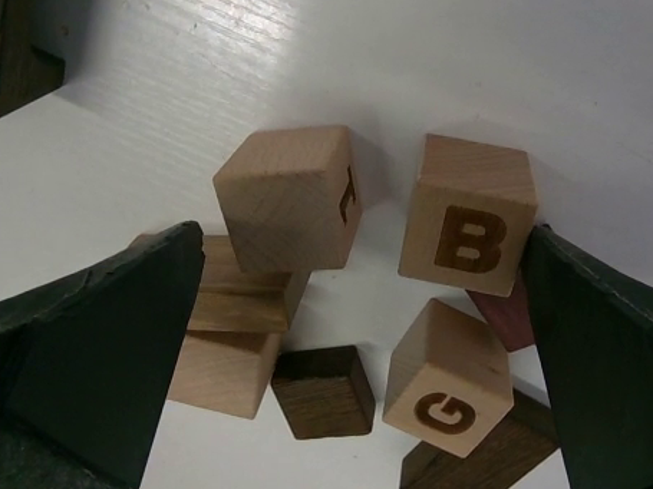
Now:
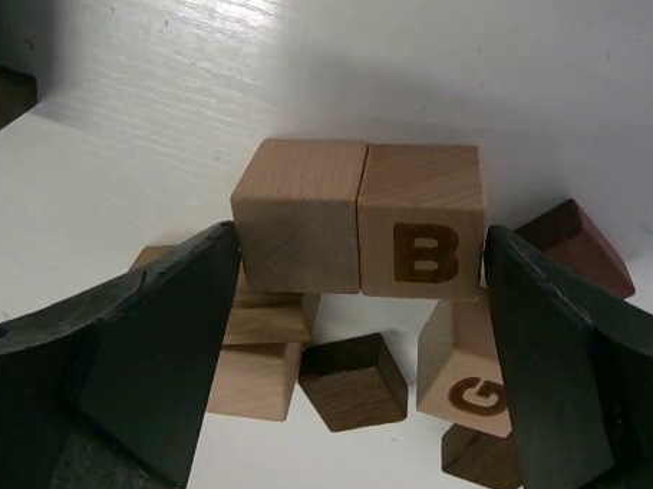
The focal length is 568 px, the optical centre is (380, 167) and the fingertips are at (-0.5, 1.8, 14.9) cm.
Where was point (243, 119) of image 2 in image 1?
[252, 123]
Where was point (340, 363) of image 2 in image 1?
[313, 370]
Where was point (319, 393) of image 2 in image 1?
[289, 397]
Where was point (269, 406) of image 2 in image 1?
[240, 402]
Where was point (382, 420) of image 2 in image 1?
[347, 432]
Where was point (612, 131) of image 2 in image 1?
[593, 171]
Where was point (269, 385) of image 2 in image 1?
[242, 379]
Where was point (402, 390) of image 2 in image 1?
[370, 404]
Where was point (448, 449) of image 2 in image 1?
[407, 471]
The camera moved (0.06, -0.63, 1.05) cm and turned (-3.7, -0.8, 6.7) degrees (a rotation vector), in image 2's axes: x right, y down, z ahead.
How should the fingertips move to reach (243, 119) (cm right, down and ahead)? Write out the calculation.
Match in image 1: (252, 123)
Lens distortion: small
Without the rotation = (252, 123) rotated by (3.7, 0.8, -6.7) degrees = (253, 101)
Parallax in y = 101 - 119 = -18 px
Pixels from centre = 101 - 167 = -66 px
Depth = (focal length × move down - pixels from centre × move ahead) / parallax = (568 × (-0.63) - (-66) × 1.05) / (-18) = (-357.84 - (-69.3)) / (-18) = -288.54 / (-18) = 16.0 cm
Right of the camera = (x - centre x) × depth / focal length = (243 - 380) × 16.0 / 568 = -3.9 cm
Down from the camera = (y - centre y) × depth / focal length = (119 - 167) × 16.0 / 568 = -1.4 cm
Offset = (right, down, depth) - fingertips = (-3.9, -1.4, 16.0) - (-0.5, 1.8, 14.9) = (-3.4, -3.2, 1.1) cm
Between the fingers? no
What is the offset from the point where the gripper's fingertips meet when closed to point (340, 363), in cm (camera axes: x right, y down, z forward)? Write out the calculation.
Match in image 1: (313, 370)
Lens distortion: small
Without the rotation = (313, 370) rotated by (3.7, 0.8, -6.7) degrees = (344, 335)
Parallax in y = 335 - 363 = -28 px
Pixels from centre = 335 - 167 = 168 px
Depth = (focal length × move down - pixels from centre × move ahead) / parallax = (568 × (-0.63) - 168 × 1.05) / (-28) = (-357.84 - 176.4) / (-28) = -534.24 / (-28) = 19.1 cm
Right of the camera = (x - centre x) × depth / focal length = (340 - 380) × 19.1 / 568 = -1.3 cm
Down from the camera = (y - centre y) × depth / focal length = (363 - 167) × 19.1 / 568 = 6.6 cm
Offset = (right, down, depth) - fingertips = (-1.3, 6.6, 19.1) - (-0.5, 1.8, 14.9) = (-0.8, 4.8, 4.2) cm
Between the fingers? no
